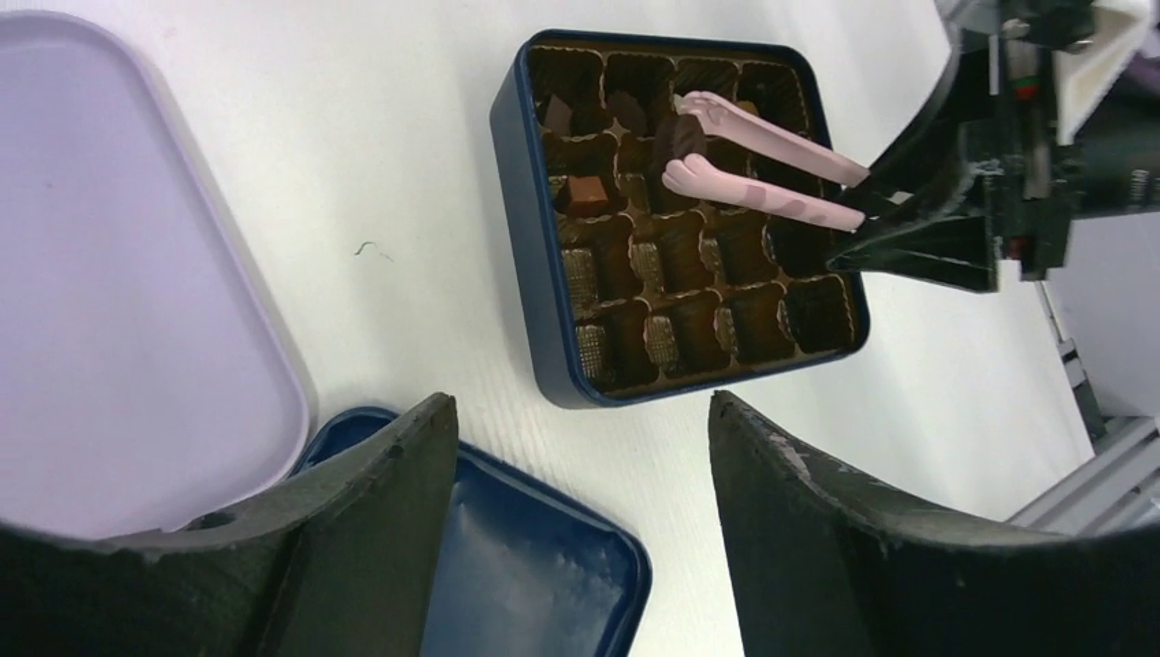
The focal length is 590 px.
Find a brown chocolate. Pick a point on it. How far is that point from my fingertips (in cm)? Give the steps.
Where the fingertips would meet: at (581, 405), depth ≈ 14.9 cm
Brown chocolate: at (625, 108), depth ≈ 32.7 cm
Forward = object depth - fingertip depth = 32.7 - 14.9 = 17.8 cm
Right of the fingertips ≈ 2.2 cm
Down from the fingertips ≈ -14.2 cm
Distance = √(forward² + right² + down²) = √(17.8² + 2.2² + (-14.2)²) = 22.9 cm
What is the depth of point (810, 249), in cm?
33.6
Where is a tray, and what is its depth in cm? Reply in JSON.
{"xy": [155, 403], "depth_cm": 24.8}
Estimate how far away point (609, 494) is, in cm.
32.2
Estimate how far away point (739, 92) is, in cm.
35.9
